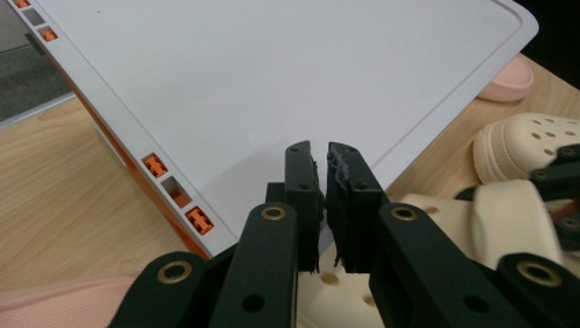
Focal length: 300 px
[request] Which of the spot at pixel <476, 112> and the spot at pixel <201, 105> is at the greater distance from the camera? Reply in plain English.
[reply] Between the spot at pixel <476, 112> and the spot at pixel <201, 105>, the object deeper in the scene is the spot at pixel <476, 112>.
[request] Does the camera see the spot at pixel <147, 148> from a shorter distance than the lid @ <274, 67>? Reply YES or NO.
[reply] YES.
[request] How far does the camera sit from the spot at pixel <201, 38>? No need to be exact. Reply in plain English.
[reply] From where the picture was taken, the spot at pixel <201, 38> is about 14cm away.
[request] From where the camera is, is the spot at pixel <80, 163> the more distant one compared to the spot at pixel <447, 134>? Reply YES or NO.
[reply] NO.
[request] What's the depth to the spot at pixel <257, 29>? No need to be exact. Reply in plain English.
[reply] The depth at the spot at pixel <257, 29> is 15cm.
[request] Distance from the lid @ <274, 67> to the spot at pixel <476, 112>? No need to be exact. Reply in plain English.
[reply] The spot at pixel <476, 112> and the lid @ <274, 67> are 36cm apart.
